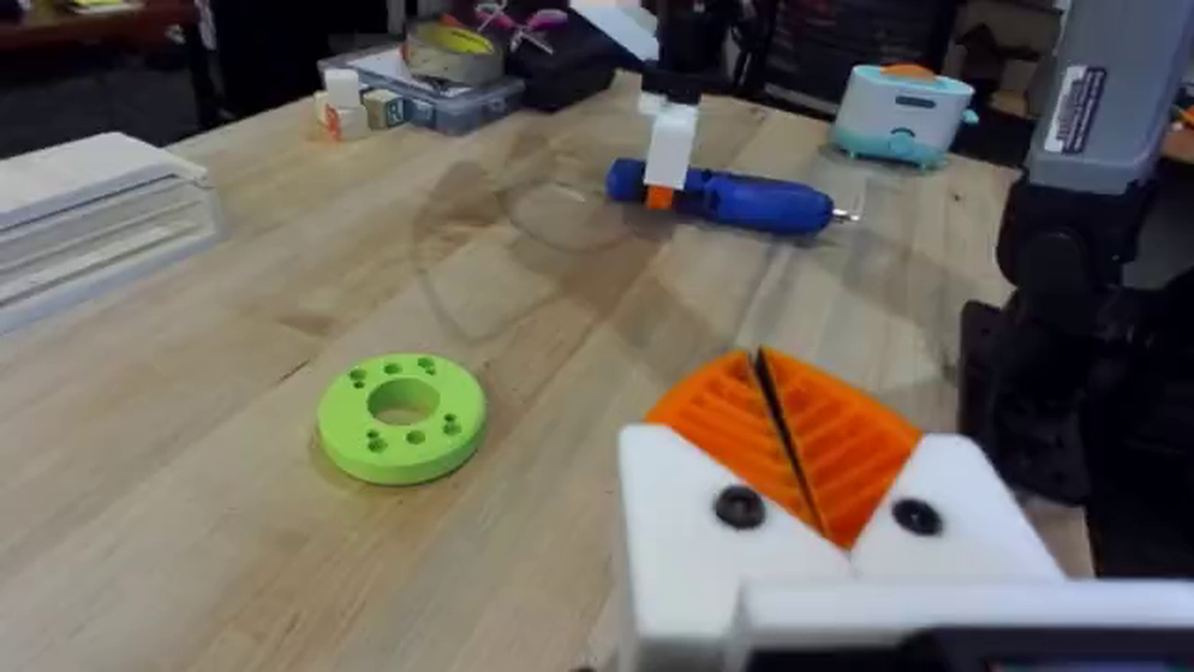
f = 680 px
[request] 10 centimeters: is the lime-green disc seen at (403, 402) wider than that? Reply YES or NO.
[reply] NO
